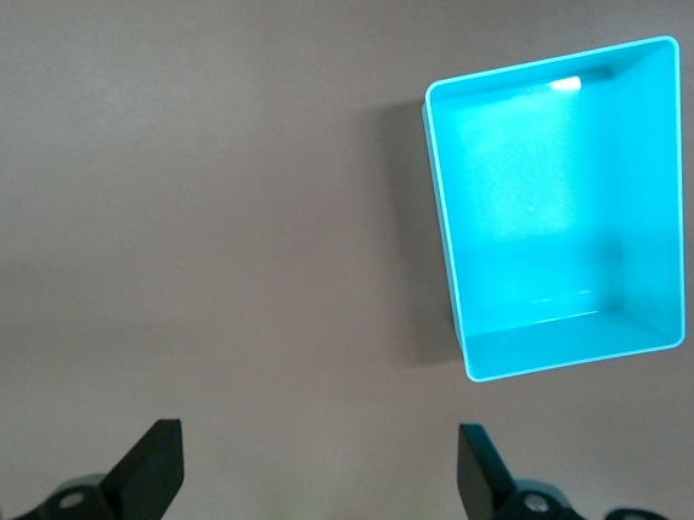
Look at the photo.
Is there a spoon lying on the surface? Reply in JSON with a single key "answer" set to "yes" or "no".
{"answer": "no"}
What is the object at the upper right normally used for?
Holding or storing things
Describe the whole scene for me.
An empty, bright blue rectangular plastic container sits at a slight tilt on a plain grey-brown surface, casting a shadow to its left. The two black fingers of a gripper reach in from the bottom edge. The rest of the surface is bare.
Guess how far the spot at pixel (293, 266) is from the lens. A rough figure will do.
595 millimetres
